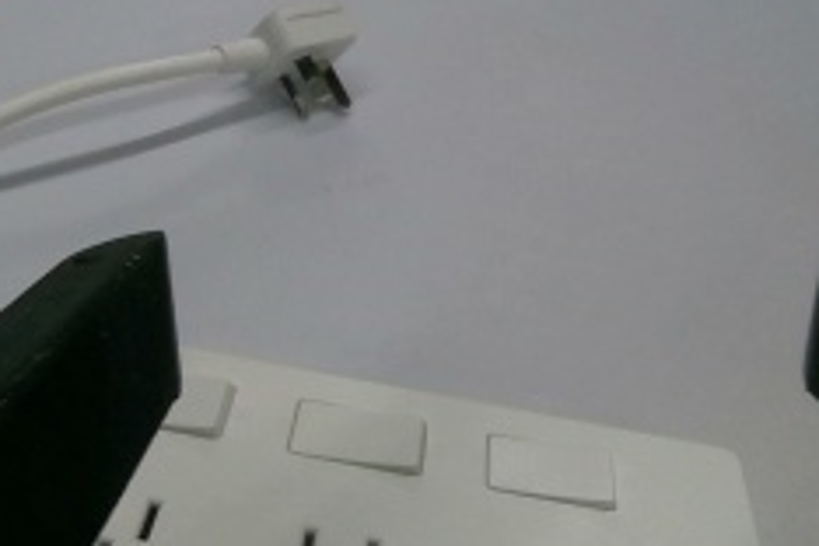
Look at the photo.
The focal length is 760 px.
Q: compared to the plug at pixel (306, 33), is the power strip at pixel (348, 509) closer to or farther from the camera?
A: closer
Q: Camera directions only: what left/right, up/down and forward/back move takes the switch at pixel (348, 435) to the plug at pixel (306, 33)? (Unit: mm)
A: left by 24 mm, up by 114 mm and forward by 101 mm
Q: With respect to the picture, does the plug at pixel (306, 33) head down or up to reach the power strip at pixel (348, 509)?
A: down
Q: Is the switch at pixel (348, 435) too wide to grasp if the fingers open to 30 mm? Answer yes or no.
A: no
